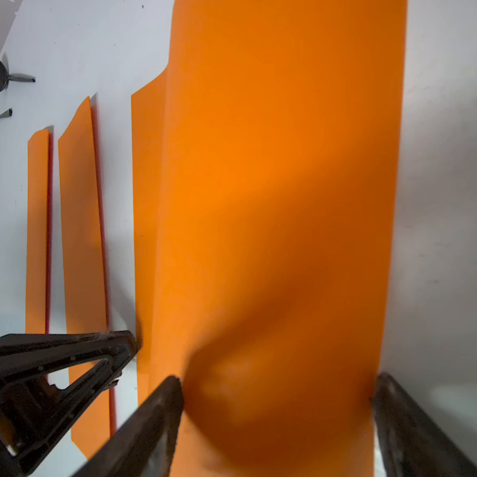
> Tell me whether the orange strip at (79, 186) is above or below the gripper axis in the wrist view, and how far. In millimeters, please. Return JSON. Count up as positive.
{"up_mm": 12}
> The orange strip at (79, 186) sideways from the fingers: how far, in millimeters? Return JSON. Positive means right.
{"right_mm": -191}
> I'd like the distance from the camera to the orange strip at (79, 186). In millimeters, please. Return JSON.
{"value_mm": 257}
